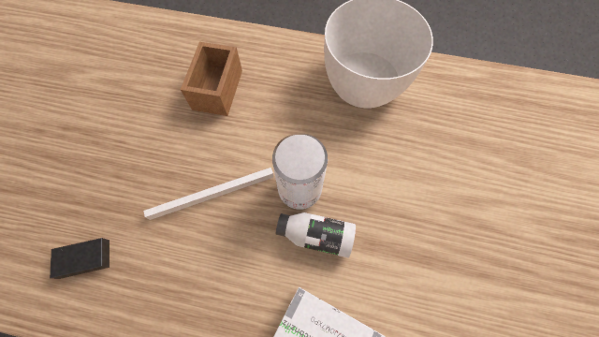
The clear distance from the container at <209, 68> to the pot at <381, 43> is 142 millimetres.
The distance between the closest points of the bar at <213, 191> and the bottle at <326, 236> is 64 millimetres.
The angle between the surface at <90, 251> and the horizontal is 0 deg.
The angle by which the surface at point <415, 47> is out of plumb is 8 deg.
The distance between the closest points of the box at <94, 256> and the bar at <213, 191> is 61 millimetres.
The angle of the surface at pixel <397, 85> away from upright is 3 deg.
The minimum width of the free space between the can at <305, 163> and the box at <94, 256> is 251 millimetres.
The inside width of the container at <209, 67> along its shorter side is 47 millimetres.
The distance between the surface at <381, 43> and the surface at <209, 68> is 305 millimetres.
